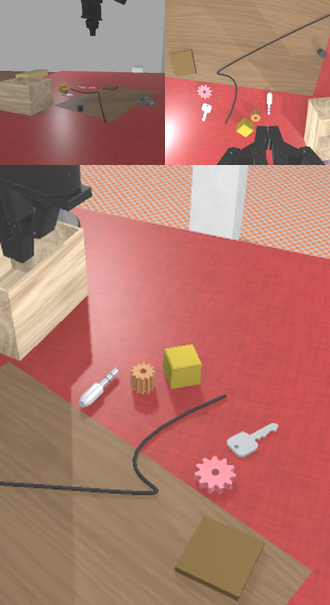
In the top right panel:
<question>In the direction the fingers point, how far is the block located at (245, 127) ahead of the jaws?</question>
<answer>Projected onto the approach axis, the distance from the fingertips to the block located at (245, 127) comes to 18.5 centimeters.</answer>
<question>In the wrist camera image, does the gripper need to move up or down to point straight at the cap located at (322, 53)?</question>
<answer>Pointing the TCP at the cap located at (322, 53) means moving it in the image up.</answer>
<question>What side-to-side motion aligns the claw with the cap located at (322, 53)?</question>
<answer>Taken left-right from the claw, the cap located at (322, 53) is located 12.2 centimeters right.</answer>
<question>What's the spacing between the jaw tips and the plug located at (269, 102)?</question>
<answer>The Euclidean distance from the gripper fingertips to the plug located at (269, 102) is 22.5 centimeters.</answer>
<question>Which way is the block located at (245, 127) from the fingertips, left or right, and how far?</question>
<answer>The lateral shift required before the jaws line up with the block located at (245, 127) is 3.3 centimeters left.</answer>
<question>Find the left/right offset of the tile located at (183, 62) relative to the tips of the gripper.</question>
<answer>The side offset from the fingertips to the tile located at (183, 62) works out to 16.1 centimeters left.</answer>
<question>How far off is the gear located at (255, 115) from the hand's fingertips?</question>
<answer>Measured at the fingertips, my distance to the gear located at (255, 115) is 23.1 centimeters.</answer>
<question>How far does the arm still need to advance before the fingertips are even with the tile located at (183, 62)?</question>
<answer>The fingertips would draw level with the tile located at (183, 62) after a forward move of 21.0 centimeters.</answer>
